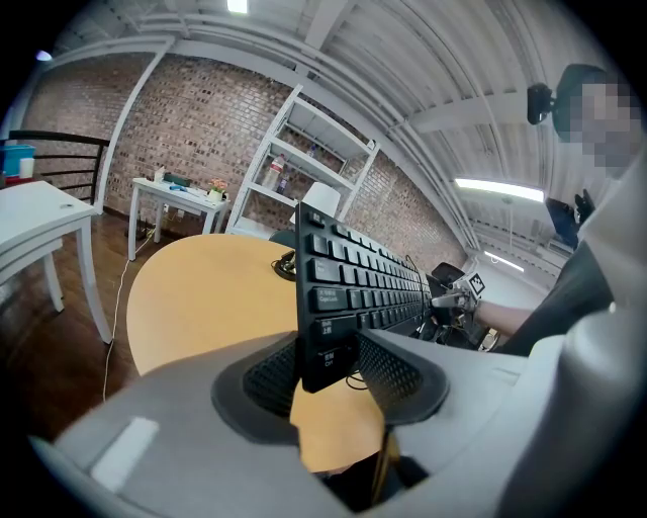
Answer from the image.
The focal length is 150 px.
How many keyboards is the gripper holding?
The gripper is holding one keyboard.
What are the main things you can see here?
keyboard, gripper, tables, shelf, brick wall, person
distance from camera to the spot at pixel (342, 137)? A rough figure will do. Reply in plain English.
By my estimate, the spot at pixel (342, 137) is 134 centimetres from the camera.
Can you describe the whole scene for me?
A gripper is holding a keyboard above a round-edged, light wood-coloured table. Behind it are white tables and a white shelf along a brick wall, with a dark wooden floor below and a white beamed ceiling above. A person with a blurred face is at the right.
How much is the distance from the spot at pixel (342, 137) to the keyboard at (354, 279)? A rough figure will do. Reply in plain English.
Straight-line distance, the spot at pixel (342, 137) to the keyboard at (354, 279): 175 centimetres.
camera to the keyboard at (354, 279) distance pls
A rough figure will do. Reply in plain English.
From where the picture was taken, the keyboard at (354, 279) is about 13 centimetres away.
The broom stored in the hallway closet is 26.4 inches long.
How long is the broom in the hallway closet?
26.4 inches
